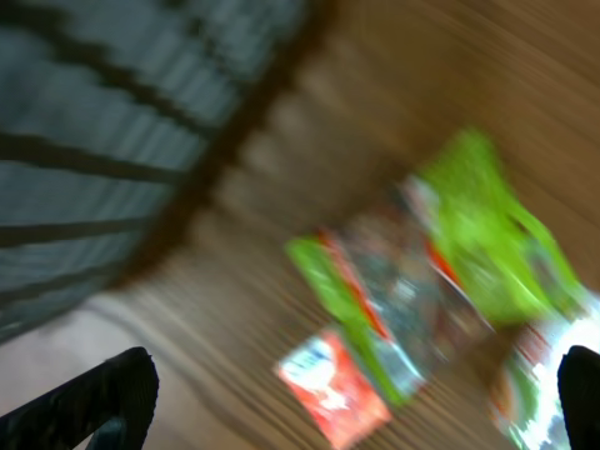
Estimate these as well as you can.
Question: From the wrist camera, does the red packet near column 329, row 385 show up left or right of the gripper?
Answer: Going by the photo, left.

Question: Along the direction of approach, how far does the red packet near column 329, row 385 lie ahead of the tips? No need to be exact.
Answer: Around 0.13 m to go.

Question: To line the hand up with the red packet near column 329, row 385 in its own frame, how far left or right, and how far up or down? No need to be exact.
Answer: Shift 0.02 m left and 0.15 m down.

